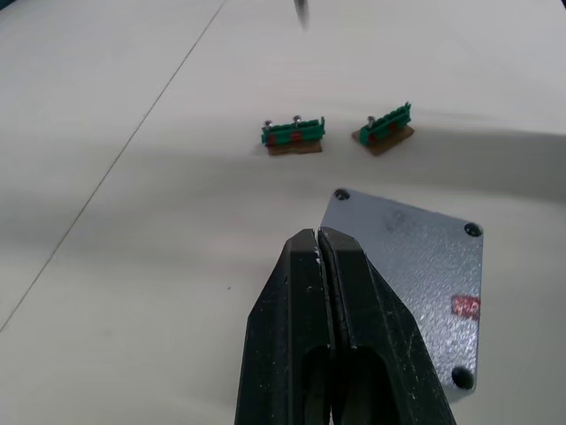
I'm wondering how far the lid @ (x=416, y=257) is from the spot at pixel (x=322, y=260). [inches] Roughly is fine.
3 in
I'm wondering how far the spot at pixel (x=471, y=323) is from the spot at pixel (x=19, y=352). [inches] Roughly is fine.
9 in
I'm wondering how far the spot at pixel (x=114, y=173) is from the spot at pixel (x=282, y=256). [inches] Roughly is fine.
9 in
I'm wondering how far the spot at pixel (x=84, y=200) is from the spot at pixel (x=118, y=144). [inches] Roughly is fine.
2 in
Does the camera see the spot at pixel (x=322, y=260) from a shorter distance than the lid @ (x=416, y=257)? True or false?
true
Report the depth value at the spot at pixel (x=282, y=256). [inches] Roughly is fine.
3 in
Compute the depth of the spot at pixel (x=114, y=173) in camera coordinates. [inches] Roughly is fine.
10 in
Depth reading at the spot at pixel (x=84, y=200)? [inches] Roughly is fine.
10 in
